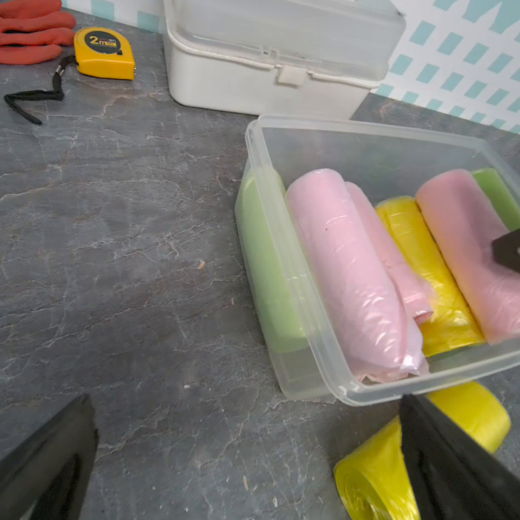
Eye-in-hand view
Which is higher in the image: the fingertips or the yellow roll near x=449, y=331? the yellow roll near x=449, y=331
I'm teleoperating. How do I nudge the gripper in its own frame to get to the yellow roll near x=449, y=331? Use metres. 0.165 m right, 0.084 m down, 0.128 m forward
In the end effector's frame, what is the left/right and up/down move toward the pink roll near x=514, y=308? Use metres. 0.197 m right, 0.054 m down
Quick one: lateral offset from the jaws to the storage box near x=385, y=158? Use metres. 0.145 m right
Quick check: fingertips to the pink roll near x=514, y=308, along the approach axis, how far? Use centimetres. 11.7 cm
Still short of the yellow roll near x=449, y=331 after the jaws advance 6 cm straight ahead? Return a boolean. true
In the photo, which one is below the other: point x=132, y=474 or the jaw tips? point x=132, y=474
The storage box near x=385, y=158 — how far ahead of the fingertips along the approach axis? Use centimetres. 25.5 cm
